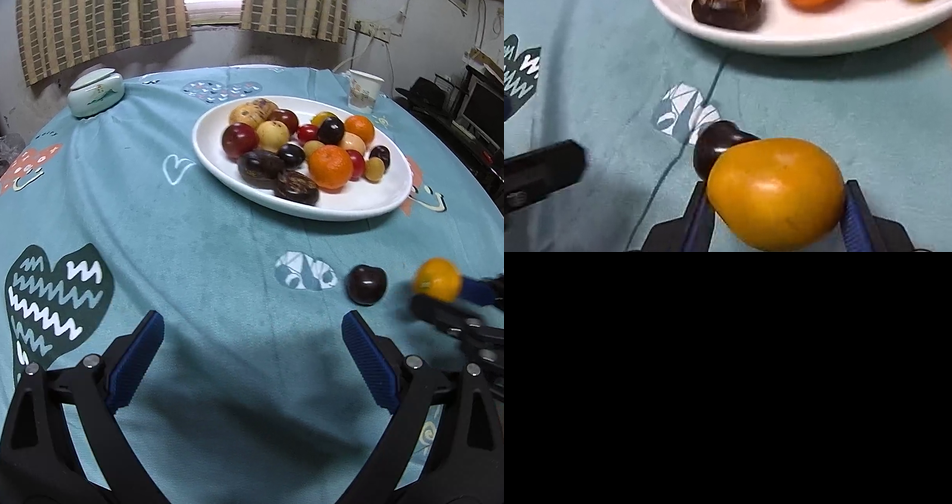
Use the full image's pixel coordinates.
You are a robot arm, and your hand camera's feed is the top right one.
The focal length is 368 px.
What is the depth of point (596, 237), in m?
0.157
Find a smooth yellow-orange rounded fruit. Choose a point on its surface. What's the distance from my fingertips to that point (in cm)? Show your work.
Where the fingertips would meet: at (782, 199), depth ≈ 12.9 cm
Smooth yellow-orange rounded fruit: at (775, 192), depth ≈ 9.7 cm
Ahead = object depth - fingertip depth = 9.7 - 12.9 = -3.2 cm
Right of the fingertips ≈ -0.2 cm
Down from the fingertips ≈ -1.1 cm
Straight-line distance = sqrt(ahead^2 + right^2 + down^2) = sqrt((-3.2)^2 + (-0.2)^2 + (-1.1)^2) = 3.4 cm
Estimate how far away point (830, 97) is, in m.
0.179
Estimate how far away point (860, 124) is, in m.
0.166
